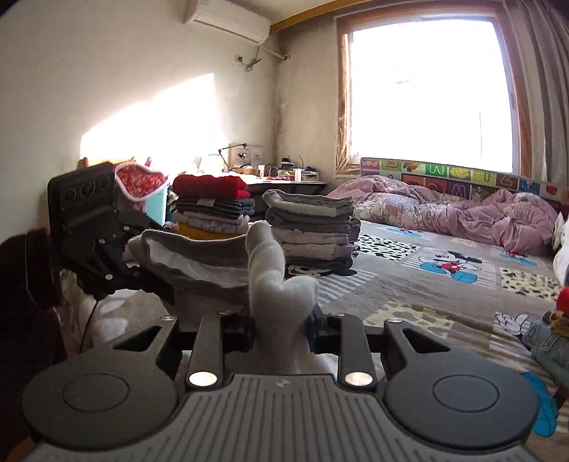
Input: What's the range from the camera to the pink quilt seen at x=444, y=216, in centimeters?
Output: 124 cm
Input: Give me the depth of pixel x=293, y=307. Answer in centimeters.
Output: 10 cm
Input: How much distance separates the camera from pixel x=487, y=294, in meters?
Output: 0.49 m
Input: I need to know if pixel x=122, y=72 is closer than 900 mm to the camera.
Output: no
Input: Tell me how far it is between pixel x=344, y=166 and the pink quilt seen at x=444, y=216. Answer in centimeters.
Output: 101 cm
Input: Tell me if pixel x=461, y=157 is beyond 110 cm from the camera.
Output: yes
